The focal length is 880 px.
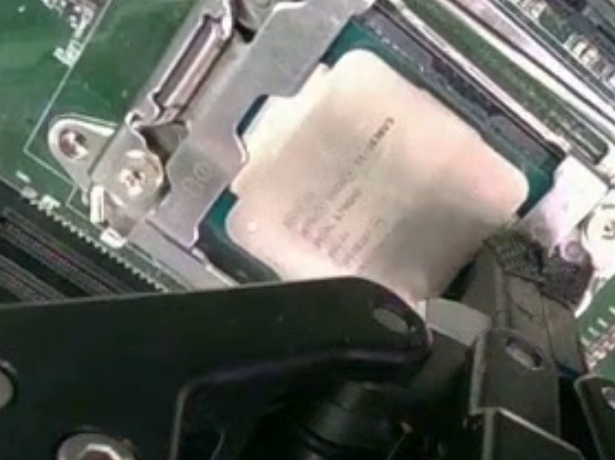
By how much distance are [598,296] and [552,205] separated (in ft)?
0.08

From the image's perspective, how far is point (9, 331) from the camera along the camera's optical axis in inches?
3.22

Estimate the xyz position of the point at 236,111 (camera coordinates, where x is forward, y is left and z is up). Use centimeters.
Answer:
(15.2, 1.1, 1.9)

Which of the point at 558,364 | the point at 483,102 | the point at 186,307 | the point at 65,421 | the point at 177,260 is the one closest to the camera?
the point at 65,421

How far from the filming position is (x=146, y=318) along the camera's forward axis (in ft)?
0.30

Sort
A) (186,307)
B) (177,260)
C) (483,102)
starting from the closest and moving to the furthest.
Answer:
1. (186,307)
2. (483,102)
3. (177,260)

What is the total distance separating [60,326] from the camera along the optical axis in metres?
0.09

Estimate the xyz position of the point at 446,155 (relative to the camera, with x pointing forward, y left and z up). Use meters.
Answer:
(0.147, -0.023, 0.012)

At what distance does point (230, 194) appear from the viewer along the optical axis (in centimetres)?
15.8

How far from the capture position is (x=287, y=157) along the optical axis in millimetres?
153

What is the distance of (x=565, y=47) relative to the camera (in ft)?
0.46

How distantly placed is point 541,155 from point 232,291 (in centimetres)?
6.8

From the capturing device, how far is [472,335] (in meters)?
0.12

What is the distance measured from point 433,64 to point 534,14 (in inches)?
0.71

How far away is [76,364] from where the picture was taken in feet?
0.27

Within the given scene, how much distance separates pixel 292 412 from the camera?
0.345 feet

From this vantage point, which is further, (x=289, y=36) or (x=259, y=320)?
(x=289, y=36)

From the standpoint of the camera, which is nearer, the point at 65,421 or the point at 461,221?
the point at 65,421

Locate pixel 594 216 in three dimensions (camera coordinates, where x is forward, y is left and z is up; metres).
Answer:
(0.146, -0.049, 0.003)

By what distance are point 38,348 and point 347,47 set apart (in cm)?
8.0

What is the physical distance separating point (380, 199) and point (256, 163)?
0.02 metres

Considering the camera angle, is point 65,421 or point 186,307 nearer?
point 65,421

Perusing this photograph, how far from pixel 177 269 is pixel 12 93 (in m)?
0.04
